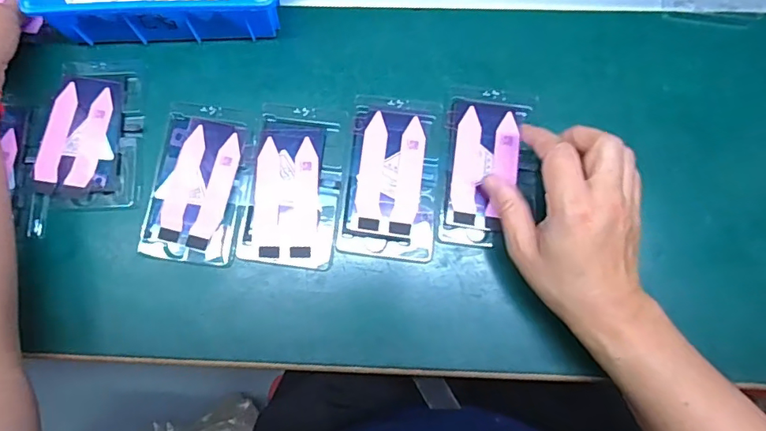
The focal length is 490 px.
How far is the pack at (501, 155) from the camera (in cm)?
38.9
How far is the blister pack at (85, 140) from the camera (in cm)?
41.0
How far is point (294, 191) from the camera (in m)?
0.391
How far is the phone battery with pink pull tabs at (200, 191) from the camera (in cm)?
39.7
